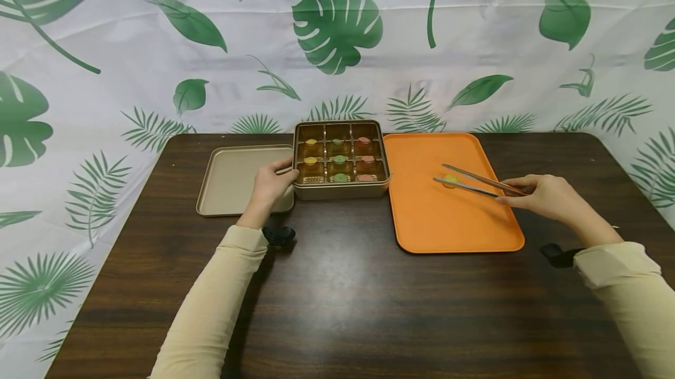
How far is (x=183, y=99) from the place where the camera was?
538 millimetres

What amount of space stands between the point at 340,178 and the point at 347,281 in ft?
0.71

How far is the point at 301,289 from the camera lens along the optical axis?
40.1 centimetres

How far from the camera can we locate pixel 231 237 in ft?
1.14

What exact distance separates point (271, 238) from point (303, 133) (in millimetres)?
283

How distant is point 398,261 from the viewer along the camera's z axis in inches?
16.84

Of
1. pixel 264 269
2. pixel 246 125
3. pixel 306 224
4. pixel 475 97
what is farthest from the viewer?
pixel 246 125

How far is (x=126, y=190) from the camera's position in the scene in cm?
52.5

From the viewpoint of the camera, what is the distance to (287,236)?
401 millimetres

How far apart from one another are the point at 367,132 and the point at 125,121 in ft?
1.61

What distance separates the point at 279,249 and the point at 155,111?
16.82 inches

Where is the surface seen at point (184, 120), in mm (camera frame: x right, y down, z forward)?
(-347, -180, 582)

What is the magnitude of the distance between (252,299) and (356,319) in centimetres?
16.7

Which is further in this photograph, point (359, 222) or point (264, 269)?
point (359, 222)

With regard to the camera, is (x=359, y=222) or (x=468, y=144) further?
(x=468, y=144)

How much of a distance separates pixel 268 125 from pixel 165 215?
0.30 metres

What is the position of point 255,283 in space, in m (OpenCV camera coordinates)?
(-0.130, 0.170, 0.414)

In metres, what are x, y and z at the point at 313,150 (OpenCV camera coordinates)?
(-0.047, -0.099, 0.565)

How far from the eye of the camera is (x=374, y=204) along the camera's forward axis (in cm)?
49.4

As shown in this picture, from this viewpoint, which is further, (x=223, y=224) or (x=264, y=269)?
(x=223, y=224)

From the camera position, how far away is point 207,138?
600 millimetres

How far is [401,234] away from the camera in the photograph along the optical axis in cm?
44.8

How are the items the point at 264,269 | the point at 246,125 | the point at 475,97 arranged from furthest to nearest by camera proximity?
the point at 246,125
the point at 475,97
the point at 264,269
